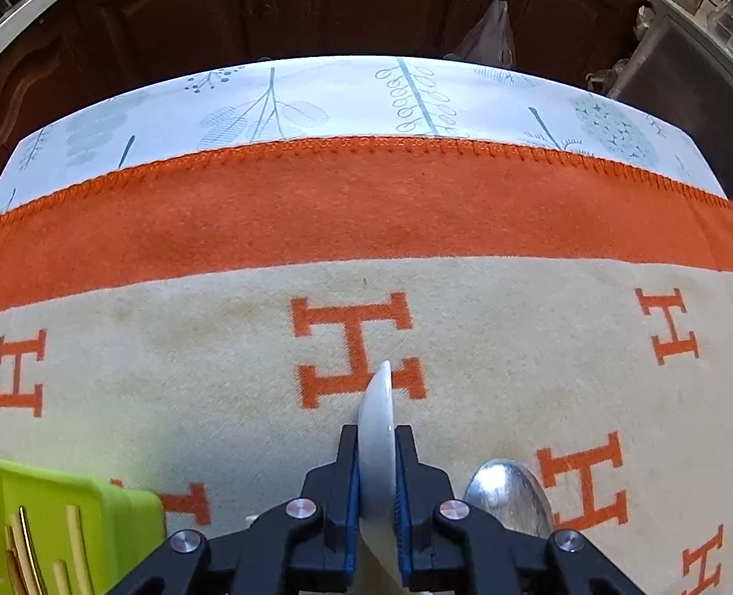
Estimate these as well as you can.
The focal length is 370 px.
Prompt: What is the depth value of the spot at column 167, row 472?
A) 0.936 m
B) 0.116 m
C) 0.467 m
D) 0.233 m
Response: B) 0.116 m

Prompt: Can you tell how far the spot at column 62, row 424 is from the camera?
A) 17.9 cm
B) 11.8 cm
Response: B) 11.8 cm

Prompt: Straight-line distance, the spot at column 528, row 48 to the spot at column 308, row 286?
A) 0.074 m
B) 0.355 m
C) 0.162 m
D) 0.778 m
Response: D) 0.778 m

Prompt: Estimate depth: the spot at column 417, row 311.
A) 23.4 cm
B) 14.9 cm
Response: B) 14.9 cm

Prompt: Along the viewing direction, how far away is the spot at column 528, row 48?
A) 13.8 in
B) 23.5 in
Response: B) 23.5 in

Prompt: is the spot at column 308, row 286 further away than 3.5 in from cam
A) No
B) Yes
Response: B) Yes

